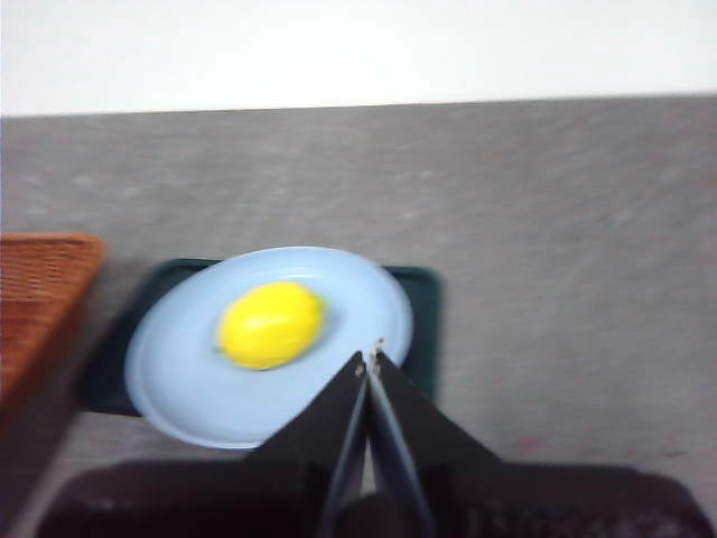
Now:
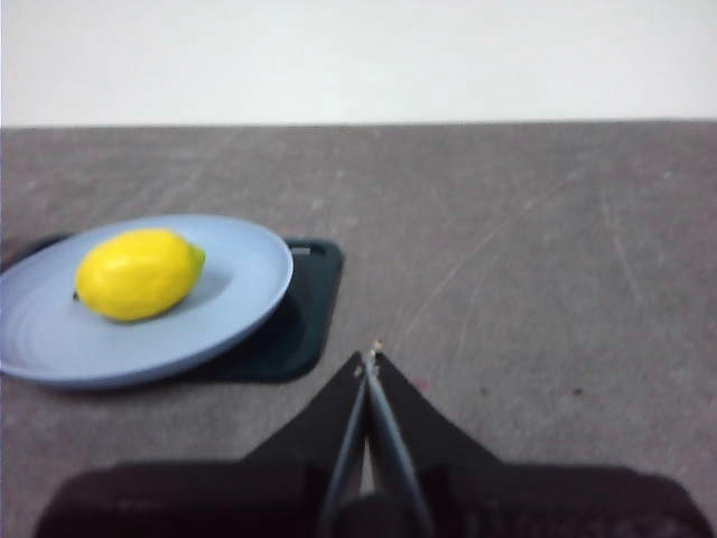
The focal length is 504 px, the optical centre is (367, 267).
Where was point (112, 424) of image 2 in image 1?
hidden
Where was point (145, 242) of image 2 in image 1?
[276, 300]
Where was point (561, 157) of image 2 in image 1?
[656, 149]
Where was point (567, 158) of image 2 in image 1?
[662, 151]
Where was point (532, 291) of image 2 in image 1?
[634, 332]
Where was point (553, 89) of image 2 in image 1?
[647, 62]
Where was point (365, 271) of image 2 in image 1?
[466, 303]
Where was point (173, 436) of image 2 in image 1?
hidden
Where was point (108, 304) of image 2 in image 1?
[249, 357]
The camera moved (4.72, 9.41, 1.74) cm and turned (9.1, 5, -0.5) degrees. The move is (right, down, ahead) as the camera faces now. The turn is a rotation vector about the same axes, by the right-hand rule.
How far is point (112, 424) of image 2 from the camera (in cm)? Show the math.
Same point in image 1: hidden, so can't triangulate
Depth ≈ 27.8 cm
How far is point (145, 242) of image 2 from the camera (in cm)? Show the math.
Same point in image 1: (276, 300)
Lens distortion: small
With the camera's turn undone = (276, 300) rotated by (-9.1, -5, 0.5) degrees = (226, 382)
Shift in y = 382 - 242 = 140 px
Pixels from centre = 382 - 267 = 115 px
Depth = (focal length · move down - pixels from centre · move ahead) / shift = (504 · 9.41 - 115 · 1.74) / 140 = (4742.64 - 200.1) / 140 = 4542.54 / 140 = 32.4 cm
